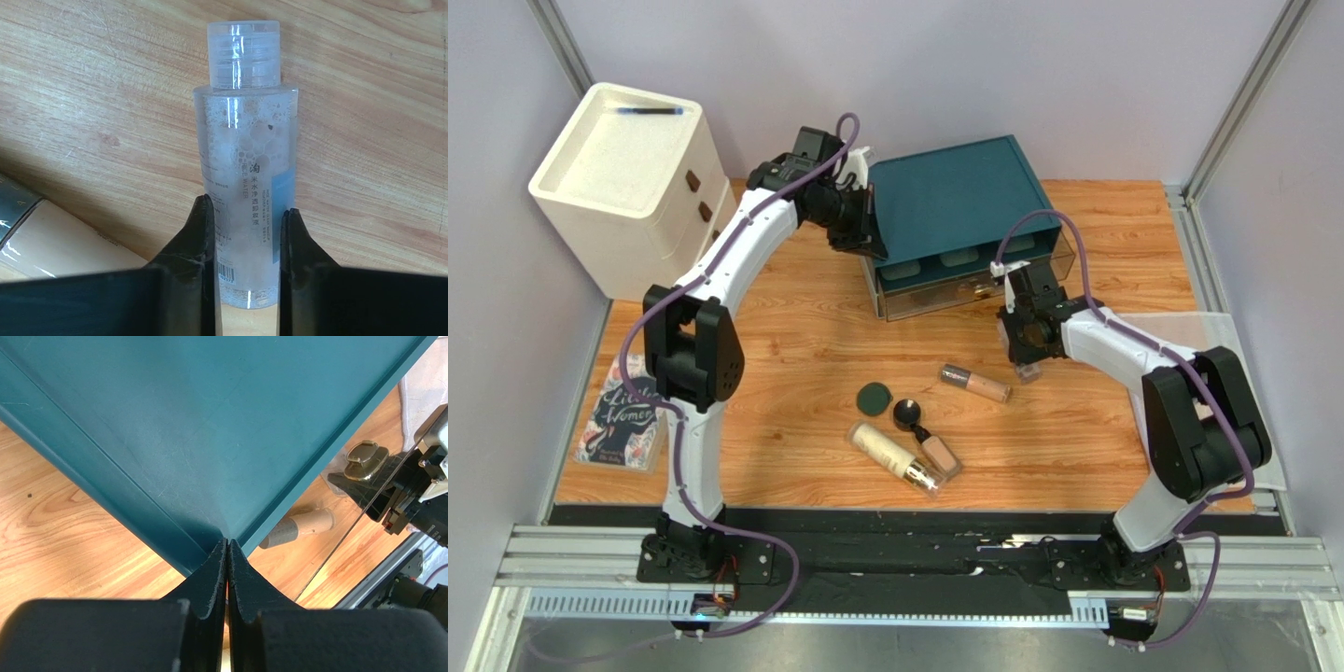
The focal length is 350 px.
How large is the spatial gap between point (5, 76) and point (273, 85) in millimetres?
112

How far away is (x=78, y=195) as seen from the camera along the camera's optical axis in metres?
0.17

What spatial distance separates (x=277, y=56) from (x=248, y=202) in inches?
2.13

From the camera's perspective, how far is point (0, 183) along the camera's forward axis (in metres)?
0.15

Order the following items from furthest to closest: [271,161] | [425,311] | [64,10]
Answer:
[64,10], [271,161], [425,311]

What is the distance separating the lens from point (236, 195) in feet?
0.41

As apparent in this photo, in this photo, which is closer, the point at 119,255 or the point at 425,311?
the point at 425,311

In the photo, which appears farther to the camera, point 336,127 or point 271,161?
point 336,127

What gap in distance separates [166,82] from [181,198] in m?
0.06

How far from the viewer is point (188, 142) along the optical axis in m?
0.16

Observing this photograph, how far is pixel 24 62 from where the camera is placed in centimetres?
15.2

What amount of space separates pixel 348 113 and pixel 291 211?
62 mm

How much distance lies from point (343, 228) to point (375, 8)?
0.356 feet

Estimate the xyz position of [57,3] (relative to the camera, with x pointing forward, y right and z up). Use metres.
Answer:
(0.144, -0.065, 0.065)

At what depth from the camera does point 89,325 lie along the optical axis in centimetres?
3.3

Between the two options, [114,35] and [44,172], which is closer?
[114,35]

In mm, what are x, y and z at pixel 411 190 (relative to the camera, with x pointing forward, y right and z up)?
(174, 99, -12)

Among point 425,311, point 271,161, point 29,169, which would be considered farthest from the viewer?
point 29,169

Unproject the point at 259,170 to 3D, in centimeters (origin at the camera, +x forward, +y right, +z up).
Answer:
(12.3, 1.3, -0.1)

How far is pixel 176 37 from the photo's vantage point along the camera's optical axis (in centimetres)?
14.8

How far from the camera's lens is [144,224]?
17.9 centimetres

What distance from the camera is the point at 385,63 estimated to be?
0.15 metres

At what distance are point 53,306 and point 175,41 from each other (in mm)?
132
